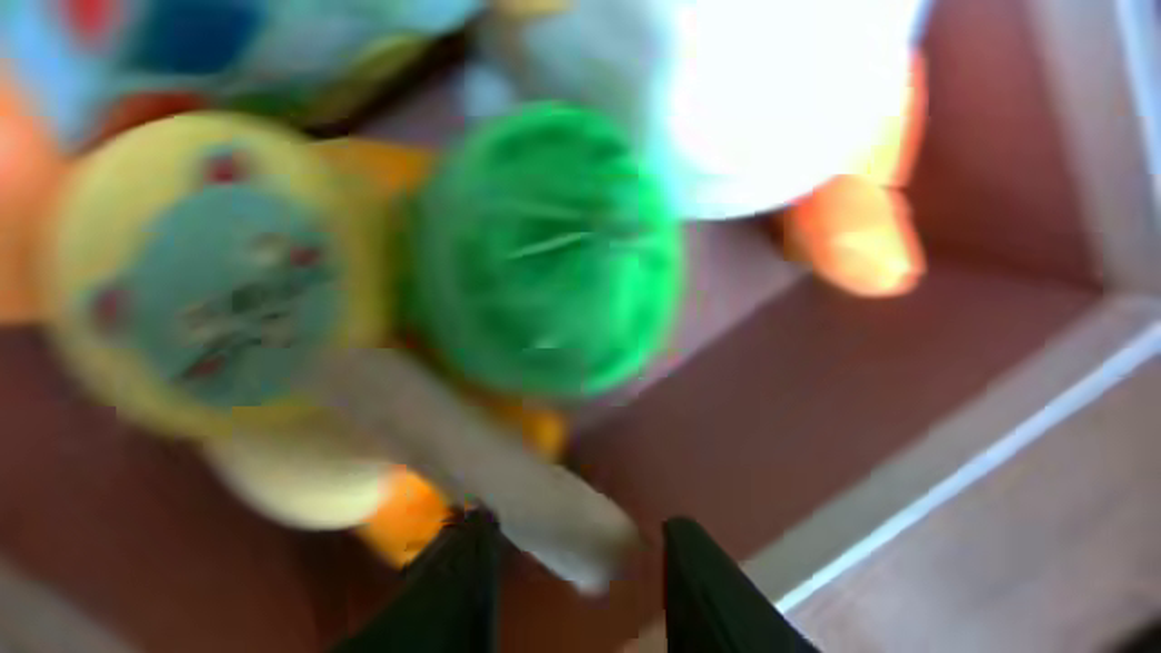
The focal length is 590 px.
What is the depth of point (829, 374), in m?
0.153
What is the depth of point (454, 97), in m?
0.151
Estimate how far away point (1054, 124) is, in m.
0.111
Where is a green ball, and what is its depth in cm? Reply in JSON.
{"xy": [541, 245], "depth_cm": 9.9}
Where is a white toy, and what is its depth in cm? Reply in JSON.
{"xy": [780, 91], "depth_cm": 10.6}
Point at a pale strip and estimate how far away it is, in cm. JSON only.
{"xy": [483, 461], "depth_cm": 10.0}
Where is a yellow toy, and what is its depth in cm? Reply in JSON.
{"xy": [216, 272], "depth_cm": 10.0}
